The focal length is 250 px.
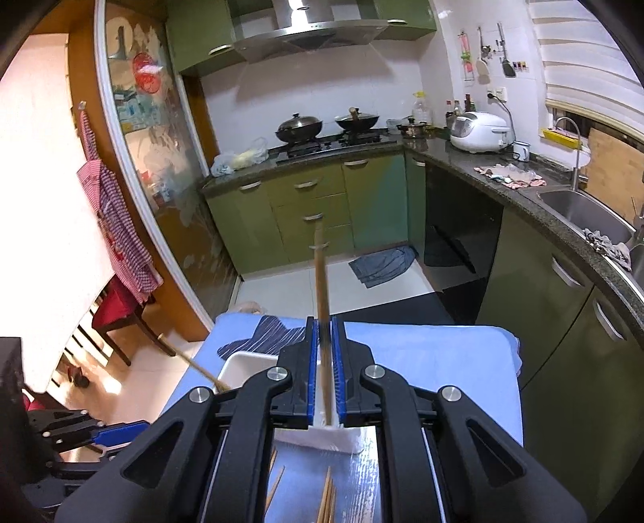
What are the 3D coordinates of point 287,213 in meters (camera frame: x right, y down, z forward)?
(-0.203, -0.333, 1.541)

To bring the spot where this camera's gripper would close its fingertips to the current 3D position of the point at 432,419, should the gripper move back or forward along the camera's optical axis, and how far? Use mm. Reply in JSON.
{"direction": "back", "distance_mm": 70}

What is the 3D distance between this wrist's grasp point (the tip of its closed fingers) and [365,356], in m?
0.04

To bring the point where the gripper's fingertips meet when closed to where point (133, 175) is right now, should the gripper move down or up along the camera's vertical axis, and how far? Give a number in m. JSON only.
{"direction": "up", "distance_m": 0.411}

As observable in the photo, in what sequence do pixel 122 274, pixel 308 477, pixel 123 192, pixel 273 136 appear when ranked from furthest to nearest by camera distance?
pixel 273 136, pixel 122 274, pixel 123 192, pixel 308 477

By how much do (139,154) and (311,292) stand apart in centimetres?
130.7

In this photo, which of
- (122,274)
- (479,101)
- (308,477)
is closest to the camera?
(308,477)

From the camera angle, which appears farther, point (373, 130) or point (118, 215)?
point (373, 130)

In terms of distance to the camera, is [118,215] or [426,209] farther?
[426,209]

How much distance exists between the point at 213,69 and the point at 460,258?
6.664 ft

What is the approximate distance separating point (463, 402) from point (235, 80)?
2102 millimetres

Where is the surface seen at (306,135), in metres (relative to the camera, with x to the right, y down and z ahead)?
(-0.088, -0.823, 1.421)

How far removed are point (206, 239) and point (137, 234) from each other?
1.691ft

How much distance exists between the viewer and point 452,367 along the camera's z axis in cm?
32.6

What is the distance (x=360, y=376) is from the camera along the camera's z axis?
0.251ft

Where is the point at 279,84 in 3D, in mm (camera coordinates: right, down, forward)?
(-306, -1355, 1478)

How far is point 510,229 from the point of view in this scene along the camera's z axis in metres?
0.60

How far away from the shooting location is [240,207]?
148.3cm

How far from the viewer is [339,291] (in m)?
1.59

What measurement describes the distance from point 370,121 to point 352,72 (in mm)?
550

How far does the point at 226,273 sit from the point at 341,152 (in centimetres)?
109.0

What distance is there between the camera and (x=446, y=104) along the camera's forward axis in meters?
1.31

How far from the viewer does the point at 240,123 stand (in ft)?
5.33

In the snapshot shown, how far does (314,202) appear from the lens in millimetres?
1508

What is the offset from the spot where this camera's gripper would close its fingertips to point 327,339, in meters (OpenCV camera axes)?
(0.003, 0.000, -0.010)

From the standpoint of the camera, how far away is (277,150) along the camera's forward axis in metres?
1.69

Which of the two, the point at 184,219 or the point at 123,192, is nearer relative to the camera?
the point at 123,192
